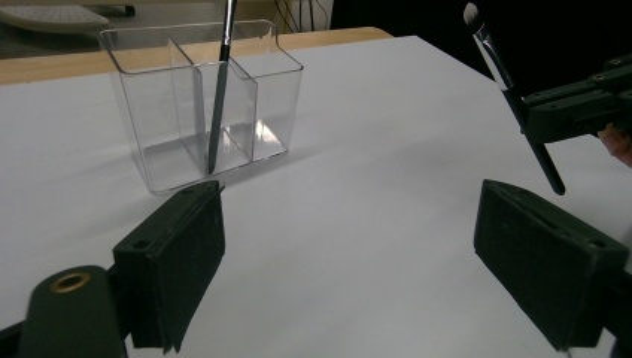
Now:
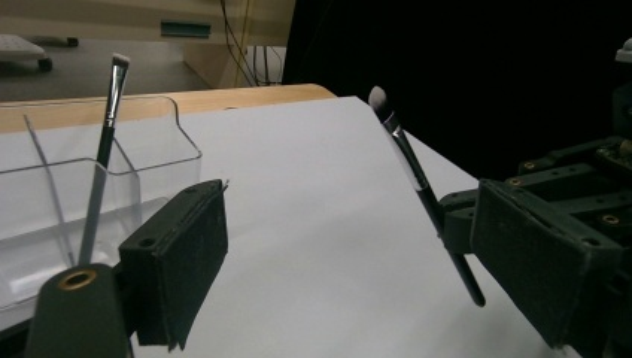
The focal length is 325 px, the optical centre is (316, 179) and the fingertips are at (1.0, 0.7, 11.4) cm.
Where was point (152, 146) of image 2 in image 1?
[254, 63]
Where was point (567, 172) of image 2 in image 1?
out of view
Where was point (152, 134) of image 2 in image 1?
[251, 55]
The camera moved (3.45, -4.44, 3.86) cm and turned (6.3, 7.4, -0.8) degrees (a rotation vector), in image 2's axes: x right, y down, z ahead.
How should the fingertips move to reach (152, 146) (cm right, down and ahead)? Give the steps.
Same point in image 1: (254, 63)
Lens distortion: small
With the camera's turn undone = (254, 63) rotated by (-6.3, -7.4, 0.8) degrees = (213, 98)
Shift in x = 213 - 152 = 61 px
Pixels from centre = 213 - 316 = -103 px
Depth = (focal length · move right - pixels from centre · move ahead) / shift = (325 · 3.45 - (-103) · 3.86) / 61 = (1121.25 - (-397.58)) / 61 = 1518.83 / 61 = 24.9 cm
Right of the camera = (x - centre x) · depth / focal length = (152 - 316) · 24.9 / 325 = -12.6 cm
Down from the camera = (y - centre y) · depth / focal length = (146 - 179) · 24.9 / 325 = -2.5 cm
Offset = (right, down, depth) - fingertips = (-12.6, -2.5, 24.9) - (1.0, 0.7, 11.4) = (-13.6, -3.2, 13.5) cm
Between the fingers? no
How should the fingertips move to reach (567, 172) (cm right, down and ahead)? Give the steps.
Same point in image 1: out of view, so can't triangulate
Depth by eye ≈ 17.9 cm
Right of the camera ≈ 14.0 cm
Down from the camera ≈ -0.4 cm
Offset = (right, down, depth) - fingertips = (14.0, -0.4, 17.9) - (1.0, 0.7, 11.4) = (13.0, -1.1, 6.5) cm
Between the fingers? no
